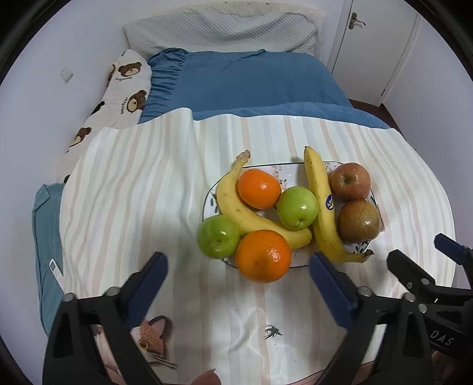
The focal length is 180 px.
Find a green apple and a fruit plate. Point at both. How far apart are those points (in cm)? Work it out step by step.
Green apple: at (298, 206), depth ≈ 21.1 cm
Fruit plate: at (289, 174), depth ≈ 28.3 cm
Difference across the image ≈ 5.1 cm
Depth difference = 28.3 - 21.1 = 7.2 cm
Distance = √(difference across the image² + depth difference²) = √(5.1² + 7.2²) = 8.8 cm
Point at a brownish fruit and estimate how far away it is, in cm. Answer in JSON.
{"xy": [358, 217], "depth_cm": 19.2}
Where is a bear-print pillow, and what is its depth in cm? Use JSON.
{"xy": [120, 107], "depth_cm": 75.1}
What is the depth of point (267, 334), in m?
0.199
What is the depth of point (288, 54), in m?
0.995
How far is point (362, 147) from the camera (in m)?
0.299
